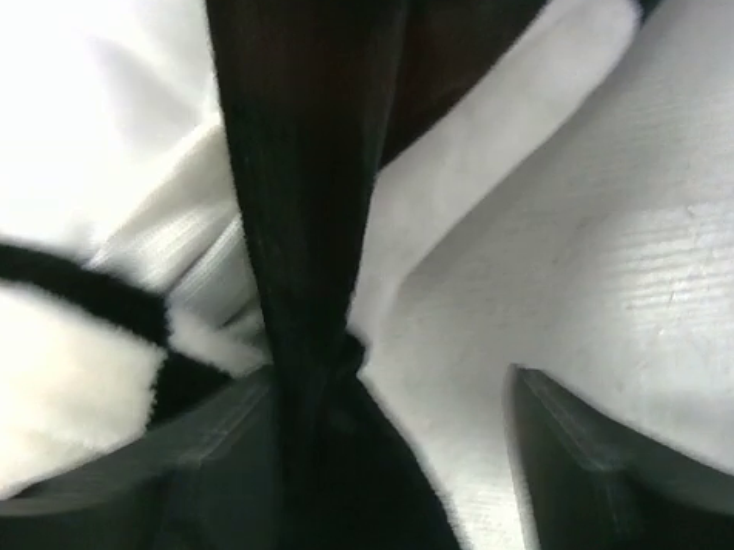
I need to know: is pixel column 719, row 108 nearer the camera than pixel column 500, row 259 is?
Yep.
Can you tell how far pixel column 683, row 28 is from the camera? Tell me briefly.
Approximately 240 mm.
Say which is nearer to the lens: pixel column 458, row 496 or pixel column 637, row 405. Tell me briefly.
Pixel column 637, row 405 is nearer.
What is the distance between the camera and pixel column 434, row 424? Tell me briefly.
Approximately 285 mm.
Find the distance between pixel column 538, row 419 and the camera. Tell me briefly.
Close to 115 mm.
Measure how far pixel column 500, row 259 and pixel column 538, row 419 are from each other. Tell me briefly.
166 mm
How far do you reckon pixel column 458, row 496 is from pixel column 719, row 108? Tell me briefly.
I'd say 198 mm.
